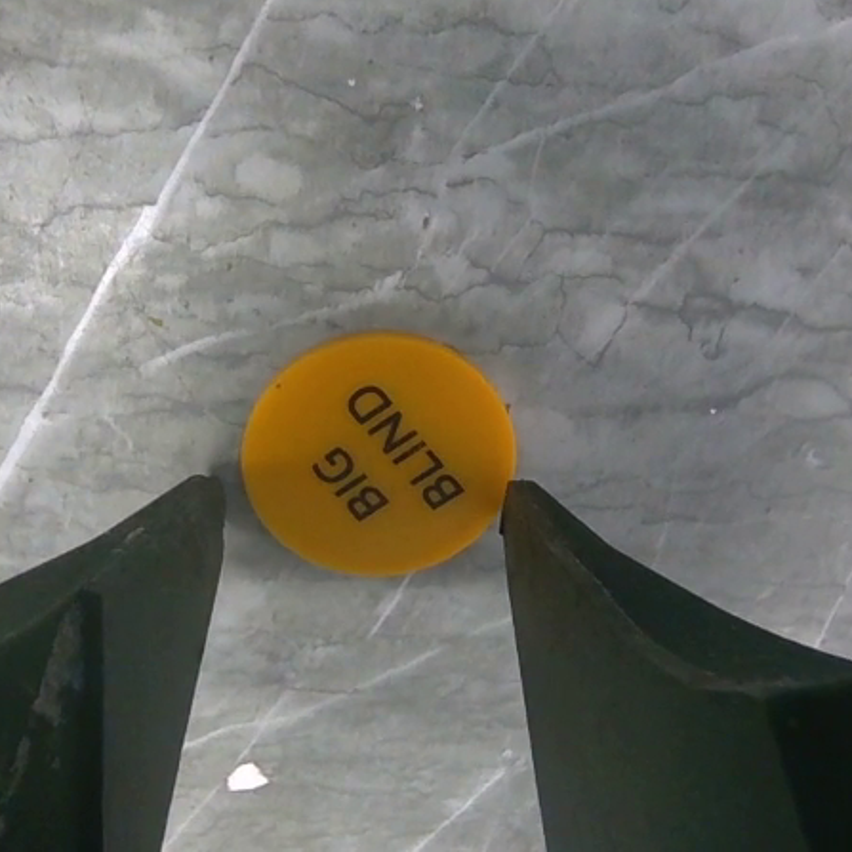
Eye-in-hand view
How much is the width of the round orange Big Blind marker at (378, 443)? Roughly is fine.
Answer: ~5 cm
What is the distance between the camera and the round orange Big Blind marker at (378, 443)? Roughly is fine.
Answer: ~15 cm
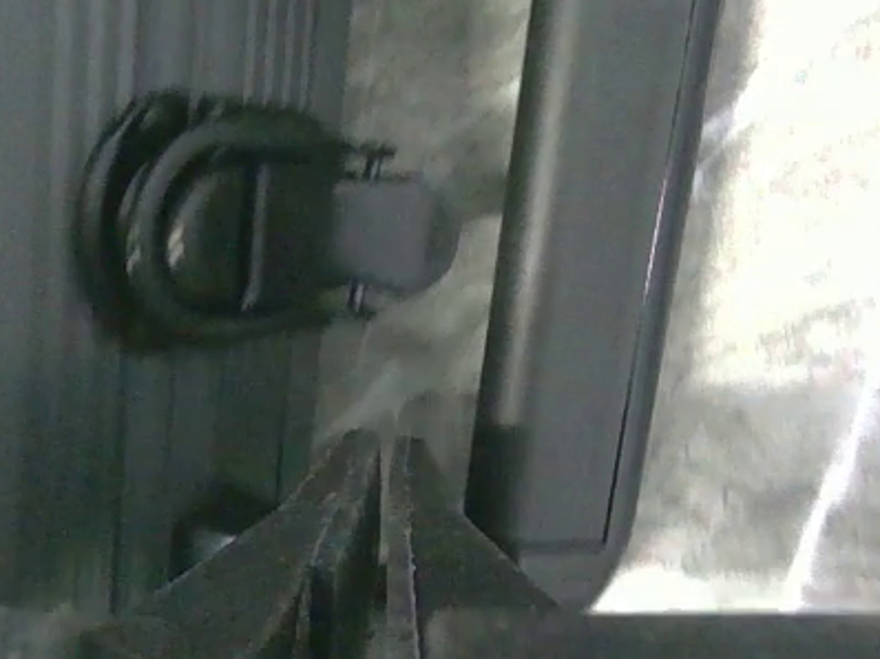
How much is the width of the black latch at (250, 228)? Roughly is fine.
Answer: ~3 cm
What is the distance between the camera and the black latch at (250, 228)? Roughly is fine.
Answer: ~12 cm
